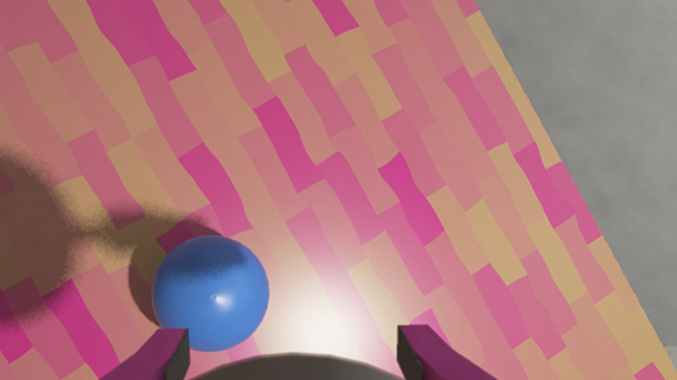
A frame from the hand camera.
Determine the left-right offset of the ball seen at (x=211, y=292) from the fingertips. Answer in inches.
Left 1.6 inches.

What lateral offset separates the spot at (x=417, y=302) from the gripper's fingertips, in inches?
Right 3.4 inches.

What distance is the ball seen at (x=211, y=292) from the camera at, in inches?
Approx. 10.7 inches.

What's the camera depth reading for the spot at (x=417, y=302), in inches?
Approx. 14.3 inches.

